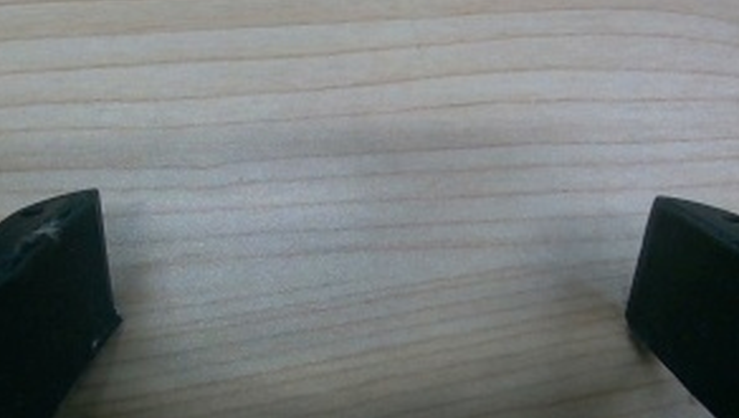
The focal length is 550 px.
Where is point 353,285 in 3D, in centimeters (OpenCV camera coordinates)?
(-0.3, 1.4, 10.1)

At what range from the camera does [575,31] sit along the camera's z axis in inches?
5.04

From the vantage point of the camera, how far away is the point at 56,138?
0.108 m

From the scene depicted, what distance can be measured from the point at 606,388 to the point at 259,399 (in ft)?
0.194

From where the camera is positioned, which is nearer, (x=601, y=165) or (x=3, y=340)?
(x=3, y=340)

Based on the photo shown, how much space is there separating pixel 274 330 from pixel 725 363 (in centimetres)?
6.6

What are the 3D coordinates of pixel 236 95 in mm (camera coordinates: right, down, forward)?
(-29, -24, 115)

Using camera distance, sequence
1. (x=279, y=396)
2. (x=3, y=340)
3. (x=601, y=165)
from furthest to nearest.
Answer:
(x=601, y=165) → (x=279, y=396) → (x=3, y=340)

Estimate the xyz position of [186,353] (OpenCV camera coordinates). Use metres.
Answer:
(-0.032, 0.025, 0.094)

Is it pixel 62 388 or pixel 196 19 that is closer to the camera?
pixel 62 388

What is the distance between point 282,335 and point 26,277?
0.045 m

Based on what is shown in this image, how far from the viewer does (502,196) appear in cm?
11.1

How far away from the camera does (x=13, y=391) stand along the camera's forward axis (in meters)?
0.061

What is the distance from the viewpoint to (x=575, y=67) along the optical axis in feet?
0.408

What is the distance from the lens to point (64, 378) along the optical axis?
0.071 metres

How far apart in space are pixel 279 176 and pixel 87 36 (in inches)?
2.26

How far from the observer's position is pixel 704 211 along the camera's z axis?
0.081 m

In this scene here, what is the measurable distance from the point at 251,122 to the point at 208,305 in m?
0.039

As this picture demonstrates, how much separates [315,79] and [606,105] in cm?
6.2

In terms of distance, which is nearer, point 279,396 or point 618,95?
point 279,396

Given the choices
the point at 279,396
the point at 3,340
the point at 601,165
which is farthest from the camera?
the point at 601,165

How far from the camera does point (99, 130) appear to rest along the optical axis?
0.359ft

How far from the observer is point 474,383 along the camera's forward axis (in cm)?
9.6
